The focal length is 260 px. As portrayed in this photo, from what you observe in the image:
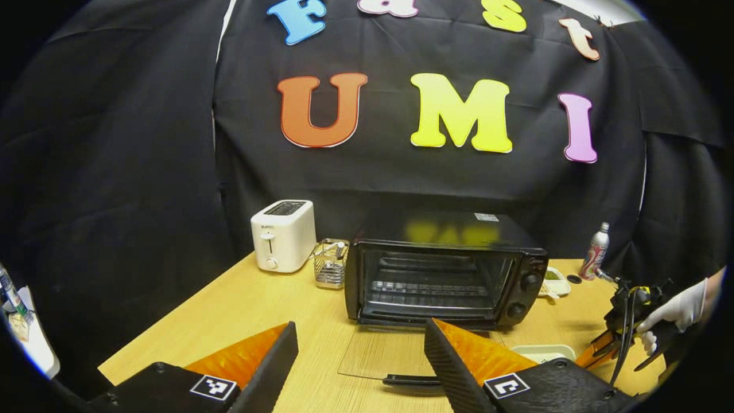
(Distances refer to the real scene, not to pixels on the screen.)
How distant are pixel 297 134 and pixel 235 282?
21.45 inches

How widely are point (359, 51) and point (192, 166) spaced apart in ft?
2.302

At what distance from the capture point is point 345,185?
0.798 meters

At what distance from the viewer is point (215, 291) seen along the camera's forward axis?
478 mm

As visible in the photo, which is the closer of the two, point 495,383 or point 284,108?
point 495,383

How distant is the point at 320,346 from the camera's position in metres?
0.362

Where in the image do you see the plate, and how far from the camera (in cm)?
(542, 351), 29.4 cm

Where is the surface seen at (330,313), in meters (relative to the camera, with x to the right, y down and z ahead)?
(-0.072, 0.236, 0.453)

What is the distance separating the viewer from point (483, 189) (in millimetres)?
738

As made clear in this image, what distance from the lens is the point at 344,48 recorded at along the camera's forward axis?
70.0 cm

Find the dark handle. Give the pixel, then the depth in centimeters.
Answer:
[410, 380], 26.6 centimeters

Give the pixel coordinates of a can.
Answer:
(594,251)

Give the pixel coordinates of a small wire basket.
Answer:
(330, 263)

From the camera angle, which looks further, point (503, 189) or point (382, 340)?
point (503, 189)

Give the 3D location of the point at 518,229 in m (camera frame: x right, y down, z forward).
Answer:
(0.291, 0.046, 0.422)

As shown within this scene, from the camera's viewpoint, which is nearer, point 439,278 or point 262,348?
point 262,348

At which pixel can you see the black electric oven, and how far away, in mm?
[443, 268], 544 mm

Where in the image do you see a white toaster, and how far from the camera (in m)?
(284, 234), 0.557 m

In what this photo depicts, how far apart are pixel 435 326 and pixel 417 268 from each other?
1.423 feet

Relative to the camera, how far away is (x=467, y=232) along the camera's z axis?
411 millimetres

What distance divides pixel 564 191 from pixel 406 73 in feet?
2.266

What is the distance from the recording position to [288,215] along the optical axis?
59.3 cm

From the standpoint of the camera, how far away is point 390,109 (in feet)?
2.403
